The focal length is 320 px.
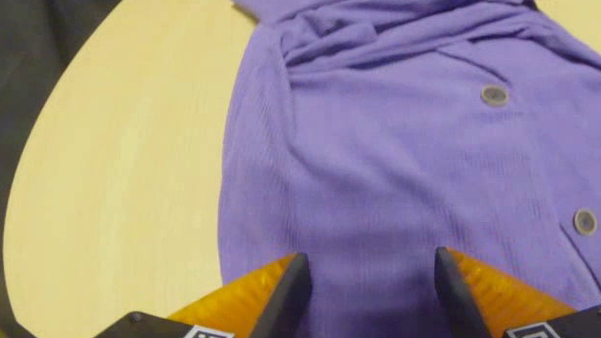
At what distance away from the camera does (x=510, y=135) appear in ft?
0.616

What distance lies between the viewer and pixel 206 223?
21.4 cm

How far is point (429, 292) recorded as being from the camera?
15.5 cm

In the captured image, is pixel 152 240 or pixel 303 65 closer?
pixel 152 240

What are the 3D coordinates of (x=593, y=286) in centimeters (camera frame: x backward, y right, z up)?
(-12.3, 18.2, -10.3)

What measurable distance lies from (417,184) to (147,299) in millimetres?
216

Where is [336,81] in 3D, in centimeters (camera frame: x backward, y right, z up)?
(-23.9, 2.8, 7.9)

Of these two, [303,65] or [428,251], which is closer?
[428,251]

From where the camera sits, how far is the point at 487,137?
7.56 inches

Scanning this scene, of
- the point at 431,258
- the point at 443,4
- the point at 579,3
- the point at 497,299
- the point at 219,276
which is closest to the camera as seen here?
the point at 497,299

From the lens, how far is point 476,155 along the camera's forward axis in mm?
188

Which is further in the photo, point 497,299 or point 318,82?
point 318,82

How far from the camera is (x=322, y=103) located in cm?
23.7

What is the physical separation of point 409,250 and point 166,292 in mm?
169

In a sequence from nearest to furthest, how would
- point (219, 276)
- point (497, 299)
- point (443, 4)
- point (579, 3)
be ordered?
1. point (497, 299)
2. point (219, 276)
3. point (443, 4)
4. point (579, 3)

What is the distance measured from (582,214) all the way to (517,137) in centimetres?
8.4

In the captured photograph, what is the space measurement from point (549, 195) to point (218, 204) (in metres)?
0.226

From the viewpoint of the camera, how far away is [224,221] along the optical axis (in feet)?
0.648

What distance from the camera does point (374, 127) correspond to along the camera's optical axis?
8.52 inches

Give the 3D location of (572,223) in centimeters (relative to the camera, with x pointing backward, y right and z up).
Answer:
(-14.9, 17.7, -5.2)

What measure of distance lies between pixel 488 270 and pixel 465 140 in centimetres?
11.8

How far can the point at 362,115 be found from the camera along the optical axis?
0.736ft

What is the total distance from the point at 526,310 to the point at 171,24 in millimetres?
485
